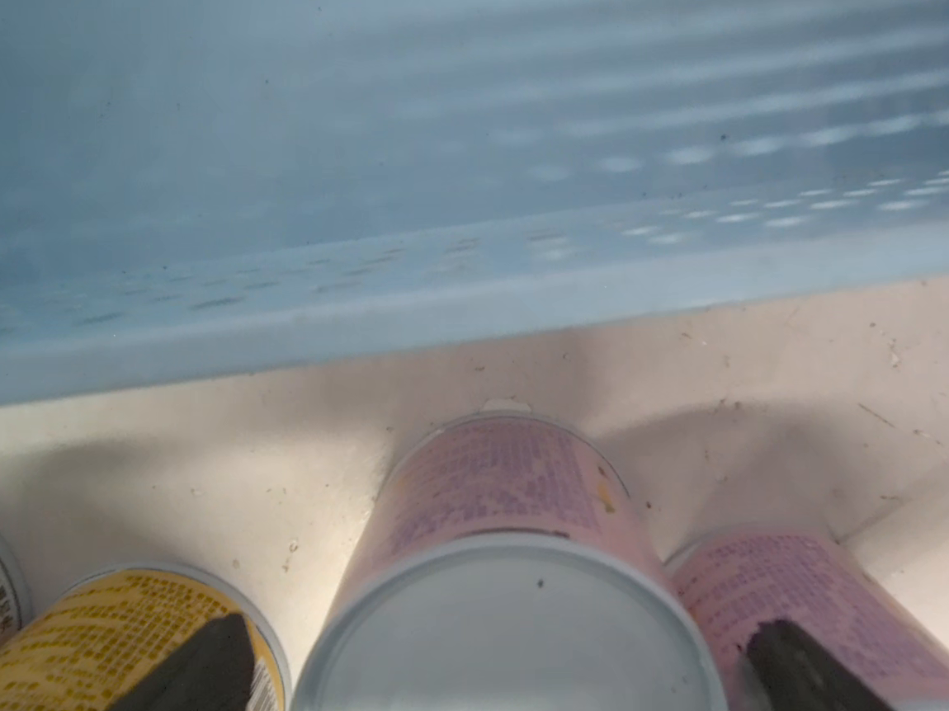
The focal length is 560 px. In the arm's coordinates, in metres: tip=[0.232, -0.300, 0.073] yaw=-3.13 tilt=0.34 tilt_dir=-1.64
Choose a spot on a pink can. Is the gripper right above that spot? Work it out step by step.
Pink can: pixel (508, 673)
Spot straight below the gripper: (506, 651)
Offset right in the image ≈ 0.000 m
Offset up in the image ≈ -0.002 m
Image right, in the arm's axes = (cos(yaw), sin(yaw)) = (cos(-3.13), sin(-3.13)) = (-1.000, -0.012)
Image up, in the arm's axes = (-sin(yaw), cos(yaw)) = (0.012, -1.000)
Move = offset right · image right + offset up · image up = 0.000 · (-1.000, -0.012) + (-0.002) · (0.012, -1.000) = (0.000, 0.002) m
New position = tip + move = (0.232, -0.300) + (0.000, 0.002) = (0.232, -0.298) m
Length of the move = √(0.000² + 0.002²) = 0.002 m
Lined up (within 0.02 m)? 0.002 < 0.02, so yes
